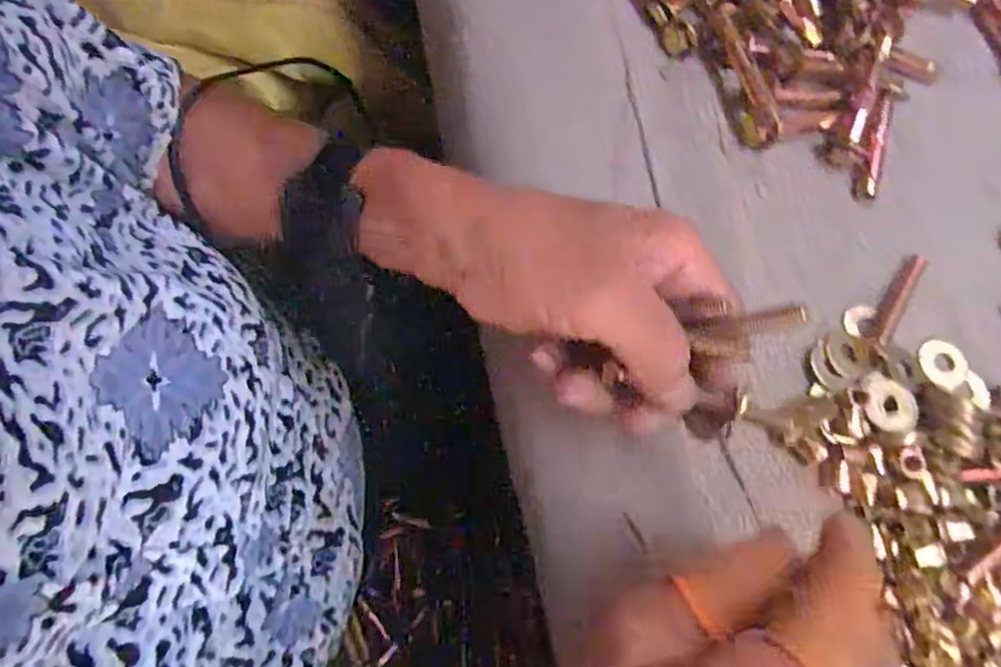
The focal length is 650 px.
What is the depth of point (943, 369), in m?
0.285
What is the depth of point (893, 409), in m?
0.263
